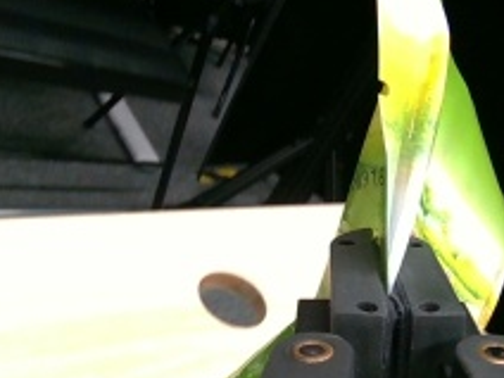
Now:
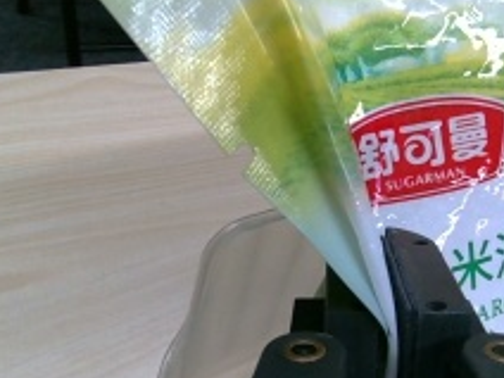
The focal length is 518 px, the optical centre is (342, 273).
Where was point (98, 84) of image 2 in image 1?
out of view
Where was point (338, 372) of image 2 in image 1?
on the gripper
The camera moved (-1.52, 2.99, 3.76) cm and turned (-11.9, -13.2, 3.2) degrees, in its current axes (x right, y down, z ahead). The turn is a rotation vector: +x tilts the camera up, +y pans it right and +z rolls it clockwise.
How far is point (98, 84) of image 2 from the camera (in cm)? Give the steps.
Match in image 1: out of view, so can't triangulate
Estimated depth ~ 26.3 cm
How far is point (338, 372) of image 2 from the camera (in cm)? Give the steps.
Match in image 1: it moves with the camera, so can't triangulate
Estimated depth ~ 7.1 cm
